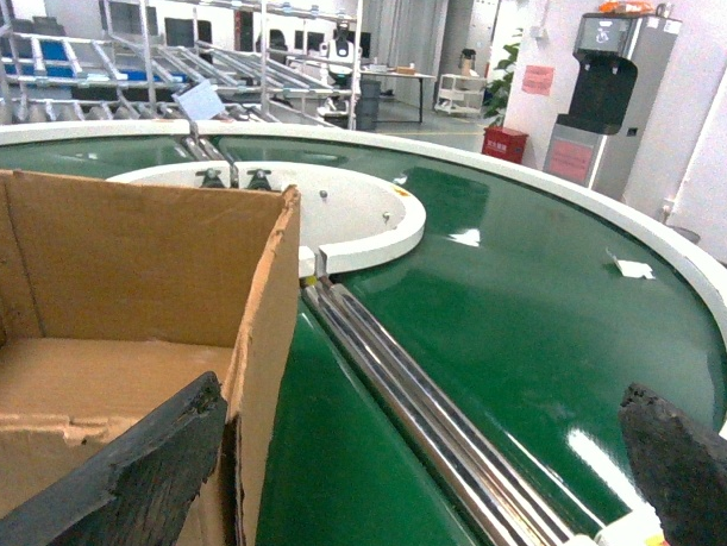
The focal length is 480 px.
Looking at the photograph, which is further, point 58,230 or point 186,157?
point 186,157

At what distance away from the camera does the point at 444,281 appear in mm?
798

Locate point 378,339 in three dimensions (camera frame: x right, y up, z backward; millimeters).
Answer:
(19, -86, -617)

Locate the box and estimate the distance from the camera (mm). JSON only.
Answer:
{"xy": [133, 250], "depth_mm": 482}

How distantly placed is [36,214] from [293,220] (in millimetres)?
254

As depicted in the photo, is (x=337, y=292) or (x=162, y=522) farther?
(x=337, y=292)

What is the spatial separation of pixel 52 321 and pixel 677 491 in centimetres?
58.1

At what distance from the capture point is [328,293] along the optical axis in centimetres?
71.1

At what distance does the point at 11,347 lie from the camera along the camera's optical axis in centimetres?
50.5

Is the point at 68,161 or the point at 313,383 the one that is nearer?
the point at 313,383

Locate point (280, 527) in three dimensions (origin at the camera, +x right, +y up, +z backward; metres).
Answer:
(-0.066, -0.202, -0.375)

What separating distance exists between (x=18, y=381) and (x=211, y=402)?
0.487m

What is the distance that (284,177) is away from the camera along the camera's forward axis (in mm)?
1196

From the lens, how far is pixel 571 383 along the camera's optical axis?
0.581 meters

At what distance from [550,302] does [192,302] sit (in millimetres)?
551

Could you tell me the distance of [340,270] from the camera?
2.501ft

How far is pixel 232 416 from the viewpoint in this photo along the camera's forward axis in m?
0.194

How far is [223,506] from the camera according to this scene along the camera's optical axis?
206 mm
